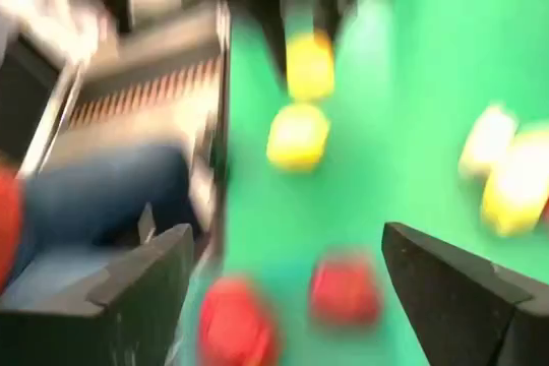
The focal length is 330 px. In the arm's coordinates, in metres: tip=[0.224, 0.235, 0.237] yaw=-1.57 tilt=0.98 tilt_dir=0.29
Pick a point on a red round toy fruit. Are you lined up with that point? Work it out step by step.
Red round toy fruit: pixel (238, 342)
Where the gripper would land if lowered vertically: (372, 326)
Gap right in the picture ≈ -0.102 m
Gap up in the picture ≈ -0.010 m
Picture right, in the arm's axes = (cos(yaw), sin(yaw)) = (cos(-1.57), sin(-1.57)) = (0.001, -1.000)
Picture up, in the arm's axes = (-sin(yaw), cos(yaw)) = (1.000, 0.001)
Move = gap right · picture right + gap up · picture up = -0.102 · (0.001, -1.000) + (-0.010) · (1.000, 0.001) = (-0.010, 0.102) m
New position = tip + move = (0.224, 0.235) + (-0.010, 0.102) = (0.214, 0.337) m
Distance to move = √((-0.010)² + 0.102²) = 0.102 m
Lined up (within 0.02 m)? 0.102 ≥ 0.02, so no
